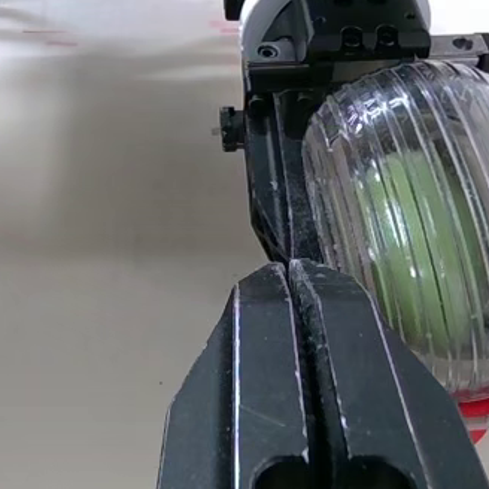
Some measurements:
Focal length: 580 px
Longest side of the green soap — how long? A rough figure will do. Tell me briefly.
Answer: Maybe 0.04m.
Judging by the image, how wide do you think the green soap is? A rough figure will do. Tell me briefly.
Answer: The green soap: about 0.02m.
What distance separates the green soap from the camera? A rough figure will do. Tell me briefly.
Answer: Approximately 0.10m.
